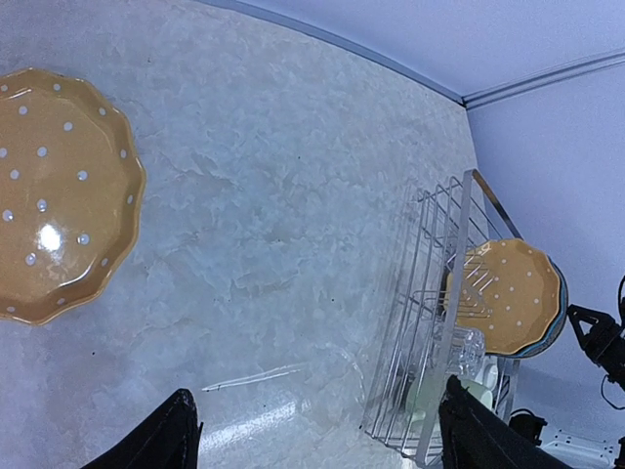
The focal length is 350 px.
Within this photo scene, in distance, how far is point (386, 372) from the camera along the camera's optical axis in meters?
0.443

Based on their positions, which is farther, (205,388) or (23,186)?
(205,388)

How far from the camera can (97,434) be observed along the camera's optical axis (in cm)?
21.1

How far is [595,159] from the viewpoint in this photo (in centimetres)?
58.0

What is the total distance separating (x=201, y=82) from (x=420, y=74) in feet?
1.660

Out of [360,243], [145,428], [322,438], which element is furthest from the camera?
[360,243]

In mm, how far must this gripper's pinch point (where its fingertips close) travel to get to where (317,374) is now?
292

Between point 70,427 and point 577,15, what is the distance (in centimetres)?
87.0

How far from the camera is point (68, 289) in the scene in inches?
8.22

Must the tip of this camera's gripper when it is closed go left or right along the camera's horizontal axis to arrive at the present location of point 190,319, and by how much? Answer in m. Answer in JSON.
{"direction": "left", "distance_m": 0.109}

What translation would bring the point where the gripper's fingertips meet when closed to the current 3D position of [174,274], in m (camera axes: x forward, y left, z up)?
(0.186, 0.121, 0.017)

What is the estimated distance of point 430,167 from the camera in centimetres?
58.0

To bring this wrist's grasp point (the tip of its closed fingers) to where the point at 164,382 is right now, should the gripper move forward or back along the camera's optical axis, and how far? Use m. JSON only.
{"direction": "forward", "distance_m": 0.165}

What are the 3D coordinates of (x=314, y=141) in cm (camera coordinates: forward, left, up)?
(40.5, -0.2, 11.3)

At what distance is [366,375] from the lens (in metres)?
0.416

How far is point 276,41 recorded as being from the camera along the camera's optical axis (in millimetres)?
384

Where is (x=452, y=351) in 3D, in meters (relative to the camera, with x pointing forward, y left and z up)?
(0.368, -0.163, -0.136)

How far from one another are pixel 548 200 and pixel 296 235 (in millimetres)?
650

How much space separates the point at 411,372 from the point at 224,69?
1.567 ft

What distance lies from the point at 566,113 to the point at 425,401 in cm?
70.4

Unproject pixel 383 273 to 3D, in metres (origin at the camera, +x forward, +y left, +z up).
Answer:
(0.459, -0.094, -0.051)

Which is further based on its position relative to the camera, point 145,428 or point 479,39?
point 479,39

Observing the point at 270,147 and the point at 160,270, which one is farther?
the point at 270,147

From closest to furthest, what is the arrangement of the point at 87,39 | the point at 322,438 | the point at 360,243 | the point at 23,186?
the point at 23,186
the point at 87,39
the point at 322,438
the point at 360,243

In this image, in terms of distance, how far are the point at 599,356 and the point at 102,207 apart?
0.651 metres

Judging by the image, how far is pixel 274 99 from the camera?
0.373m

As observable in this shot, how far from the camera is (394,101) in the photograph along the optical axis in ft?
1.750
